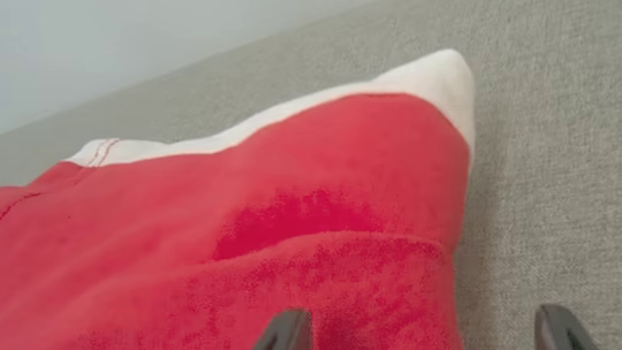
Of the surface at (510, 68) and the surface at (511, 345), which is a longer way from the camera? surface at (510, 68)
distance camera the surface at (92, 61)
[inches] 24.4
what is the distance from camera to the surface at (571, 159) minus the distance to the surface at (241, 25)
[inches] -14.2
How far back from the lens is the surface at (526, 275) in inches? 5.9
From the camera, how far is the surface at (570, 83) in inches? 8.0
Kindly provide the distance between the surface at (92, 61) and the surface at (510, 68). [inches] 19.0
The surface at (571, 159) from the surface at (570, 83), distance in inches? 1.6
